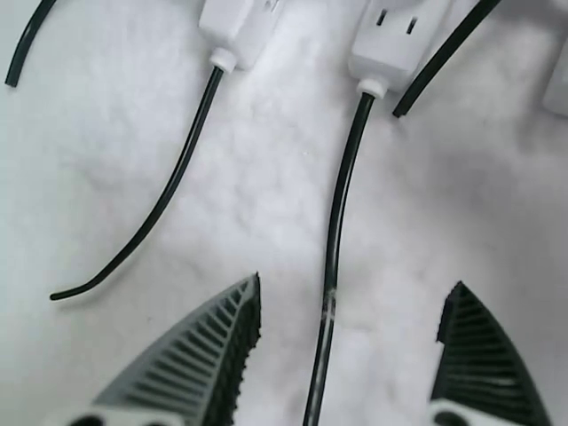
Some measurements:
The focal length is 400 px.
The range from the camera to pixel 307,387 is 15.0 cm.
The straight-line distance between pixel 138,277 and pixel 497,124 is 15.0 cm.
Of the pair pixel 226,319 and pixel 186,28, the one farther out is pixel 186,28.
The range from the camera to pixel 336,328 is 15.0 cm.
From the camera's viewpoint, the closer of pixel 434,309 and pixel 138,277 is pixel 434,309.
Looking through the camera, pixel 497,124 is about 14.6 cm away.
